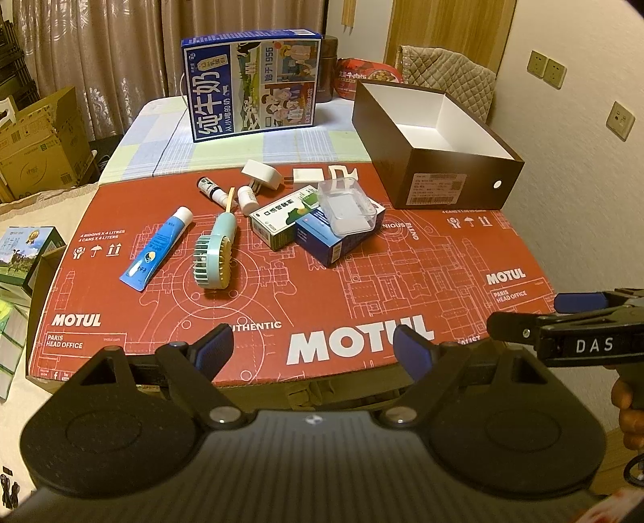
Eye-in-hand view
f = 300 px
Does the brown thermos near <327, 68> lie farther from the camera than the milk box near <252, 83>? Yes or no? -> Yes
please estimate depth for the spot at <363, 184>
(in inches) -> Approx. 20.7 inches
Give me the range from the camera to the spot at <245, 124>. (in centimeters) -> Approx. 60.0 centimeters
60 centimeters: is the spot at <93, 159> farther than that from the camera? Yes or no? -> Yes
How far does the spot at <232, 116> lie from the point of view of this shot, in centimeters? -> Approx. 57.2 centimeters
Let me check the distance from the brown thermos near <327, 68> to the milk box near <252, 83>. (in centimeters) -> Approx. 28.8 centimeters
